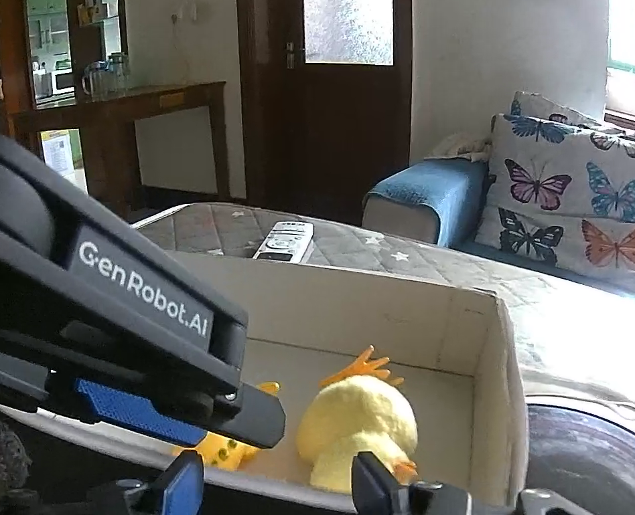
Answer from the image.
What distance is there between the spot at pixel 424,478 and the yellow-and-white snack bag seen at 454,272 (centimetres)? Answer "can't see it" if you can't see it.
can't see it
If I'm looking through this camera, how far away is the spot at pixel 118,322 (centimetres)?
Depth: 7.8 cm.
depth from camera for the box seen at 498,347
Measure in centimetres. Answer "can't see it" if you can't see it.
27.5 cm or so.
